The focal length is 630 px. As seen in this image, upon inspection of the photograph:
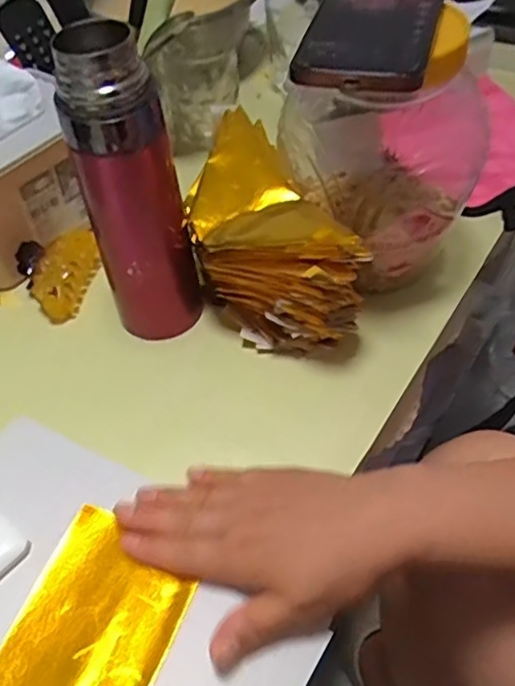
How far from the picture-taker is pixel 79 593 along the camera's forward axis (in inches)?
14.49

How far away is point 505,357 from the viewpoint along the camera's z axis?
1047mm

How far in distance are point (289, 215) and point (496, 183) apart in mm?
237

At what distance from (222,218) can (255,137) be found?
0.08 m

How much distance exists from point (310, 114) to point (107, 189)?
8.14 inches

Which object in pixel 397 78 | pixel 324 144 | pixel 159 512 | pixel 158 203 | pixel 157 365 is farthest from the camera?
pixel 324 144

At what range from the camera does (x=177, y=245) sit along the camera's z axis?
47.0 centimetres

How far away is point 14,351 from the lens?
20.40 inches

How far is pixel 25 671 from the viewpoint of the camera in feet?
1.12

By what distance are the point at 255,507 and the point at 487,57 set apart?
0.61 metres

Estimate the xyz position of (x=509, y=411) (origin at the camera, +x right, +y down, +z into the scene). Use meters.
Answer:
(0.329, 0.090, 0.824)

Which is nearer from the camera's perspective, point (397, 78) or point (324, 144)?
point (397, 78)

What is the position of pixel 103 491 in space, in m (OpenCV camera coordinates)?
(-0.103, 0.099, 0.416)

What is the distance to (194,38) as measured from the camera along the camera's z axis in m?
0.67

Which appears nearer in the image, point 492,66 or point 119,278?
point 119,278

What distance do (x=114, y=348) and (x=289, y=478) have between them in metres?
0.20

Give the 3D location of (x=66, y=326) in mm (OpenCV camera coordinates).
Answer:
(-158, -13, 527)

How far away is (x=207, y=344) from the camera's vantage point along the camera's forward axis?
492mm

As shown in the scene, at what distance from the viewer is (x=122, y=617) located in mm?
359

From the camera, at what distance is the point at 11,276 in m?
0.55

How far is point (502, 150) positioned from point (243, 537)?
0.44 metres

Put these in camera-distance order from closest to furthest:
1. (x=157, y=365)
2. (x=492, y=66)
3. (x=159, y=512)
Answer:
(x=159, y=512), (x=157, y=365), (x=492, y=66)
